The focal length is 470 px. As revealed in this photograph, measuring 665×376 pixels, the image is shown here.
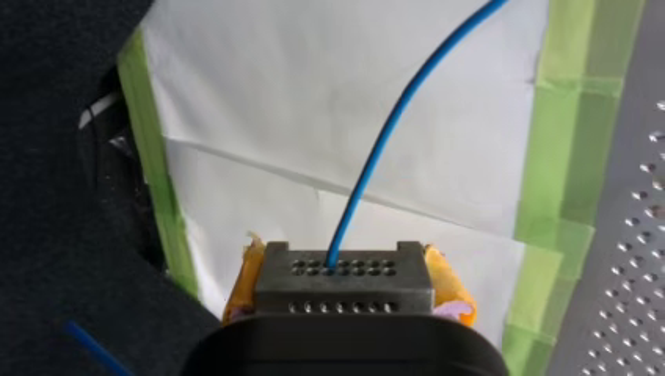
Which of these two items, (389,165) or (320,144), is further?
(320,144)

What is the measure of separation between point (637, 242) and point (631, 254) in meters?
0.01

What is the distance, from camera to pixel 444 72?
338 millimetres

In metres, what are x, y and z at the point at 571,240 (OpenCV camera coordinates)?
(0.172, 0.029, 0.344)

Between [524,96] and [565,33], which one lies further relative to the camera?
[524,96]

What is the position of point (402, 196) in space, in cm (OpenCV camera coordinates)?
(5.7, -0.4, 39.9)

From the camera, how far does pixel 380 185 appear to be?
0.41 metres

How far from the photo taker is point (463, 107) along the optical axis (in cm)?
34.1

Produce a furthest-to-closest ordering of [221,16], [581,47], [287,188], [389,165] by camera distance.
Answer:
1. [287,188]
2. [221,16]
3. [389,165]
4. [581,47]

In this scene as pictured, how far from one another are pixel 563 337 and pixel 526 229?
3.92 inches

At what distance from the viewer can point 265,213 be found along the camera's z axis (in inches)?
19.50

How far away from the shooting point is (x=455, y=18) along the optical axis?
318 mm

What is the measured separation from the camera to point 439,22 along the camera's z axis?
1.065 feet

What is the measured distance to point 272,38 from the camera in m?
0.40

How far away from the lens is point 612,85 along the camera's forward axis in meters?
0.29

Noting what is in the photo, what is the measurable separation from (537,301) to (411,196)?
130 mm

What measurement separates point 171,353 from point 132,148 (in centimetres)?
24.9

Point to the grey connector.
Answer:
[342,278]
